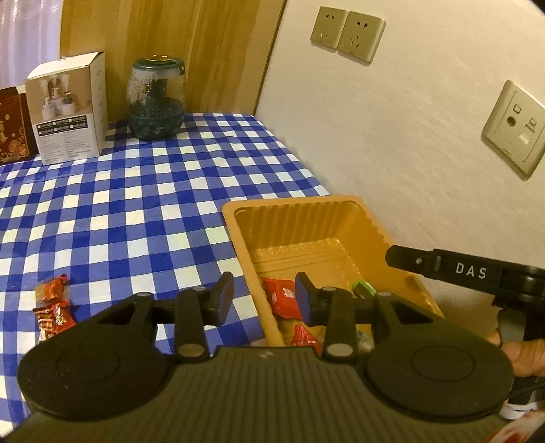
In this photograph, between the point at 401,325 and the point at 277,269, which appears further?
the point at 277,269

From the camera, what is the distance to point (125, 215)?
1.050 feet

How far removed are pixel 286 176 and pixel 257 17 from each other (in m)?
0.391

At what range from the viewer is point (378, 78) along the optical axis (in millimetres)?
328

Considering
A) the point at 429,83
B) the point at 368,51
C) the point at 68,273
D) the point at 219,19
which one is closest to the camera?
the point at 68,273

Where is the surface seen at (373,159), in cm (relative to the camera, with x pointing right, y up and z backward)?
(17.4, 8.9, -37.5)

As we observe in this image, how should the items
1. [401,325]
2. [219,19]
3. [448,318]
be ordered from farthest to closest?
[219,19] → [448,318] → [401,325]

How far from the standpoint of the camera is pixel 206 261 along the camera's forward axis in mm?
304

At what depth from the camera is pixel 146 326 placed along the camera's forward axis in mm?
72

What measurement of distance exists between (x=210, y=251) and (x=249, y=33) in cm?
50.3

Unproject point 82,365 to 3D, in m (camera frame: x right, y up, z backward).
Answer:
(-0.047, -0.038, -0.044)

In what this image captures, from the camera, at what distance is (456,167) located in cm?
25.4

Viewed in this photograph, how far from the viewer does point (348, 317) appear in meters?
0.077

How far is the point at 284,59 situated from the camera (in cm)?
51.3

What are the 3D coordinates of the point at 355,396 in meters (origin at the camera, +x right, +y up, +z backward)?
(0.020, -0.040, -0.043)

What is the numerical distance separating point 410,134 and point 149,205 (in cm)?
39.2

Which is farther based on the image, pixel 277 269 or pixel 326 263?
pixel 326 263

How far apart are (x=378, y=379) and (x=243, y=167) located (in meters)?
0.443

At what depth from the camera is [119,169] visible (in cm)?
38.3

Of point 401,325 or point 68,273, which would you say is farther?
point 68,273

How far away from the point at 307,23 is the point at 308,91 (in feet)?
0.534

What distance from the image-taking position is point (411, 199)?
32.7 cm

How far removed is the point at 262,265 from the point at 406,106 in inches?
11.95
